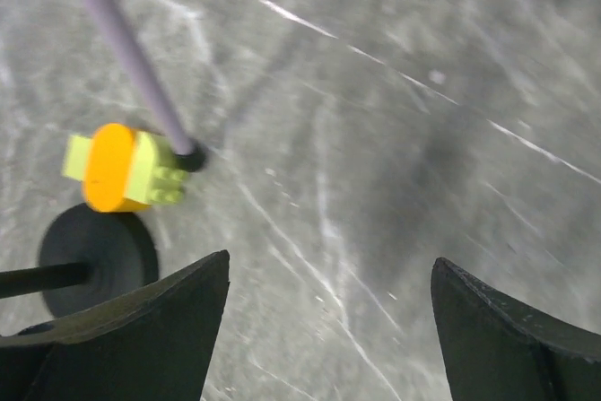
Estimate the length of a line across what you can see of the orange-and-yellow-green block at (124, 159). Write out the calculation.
True size ≈ 6.1 cm
Opposite edges: (123, 126), (127, 211)
Apparent size = sqrt((127 - 123)^2 + (211 - 126)^2) = 85 px
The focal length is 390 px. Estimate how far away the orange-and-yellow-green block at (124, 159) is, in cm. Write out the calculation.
Distance from the camera = focal length * true size / apparent size = 390 * 6.1 / 85 = 28.0 cm
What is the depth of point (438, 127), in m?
0.245
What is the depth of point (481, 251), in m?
0.239
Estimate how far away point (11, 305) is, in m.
0.340
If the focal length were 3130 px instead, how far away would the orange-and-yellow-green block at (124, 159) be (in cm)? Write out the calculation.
Distance from the camera = focal length * true size / apparent size = 3130 * 6.1 / 85 = 224.6 cm
